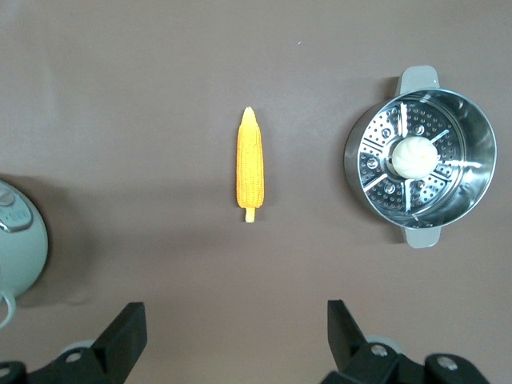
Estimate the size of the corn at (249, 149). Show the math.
Real size ≈ 20.6 cm
Endpoints: (249, 107), (249, 221)
Apparent size = 221 − 107 = 114 px
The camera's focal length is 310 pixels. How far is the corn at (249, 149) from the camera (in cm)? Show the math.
Distance = focal length × real size ÷ apparent size = 310 × 20.6 ÷ 114 = 56.0 cm
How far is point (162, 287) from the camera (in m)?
0.62
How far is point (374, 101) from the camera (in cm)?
57.7
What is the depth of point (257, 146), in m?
0.54
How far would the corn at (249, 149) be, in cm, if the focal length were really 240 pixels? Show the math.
Distance = focal length × real size ÷ apparent size = 240 × 20.6 ÷ 114 = 43.4 cm
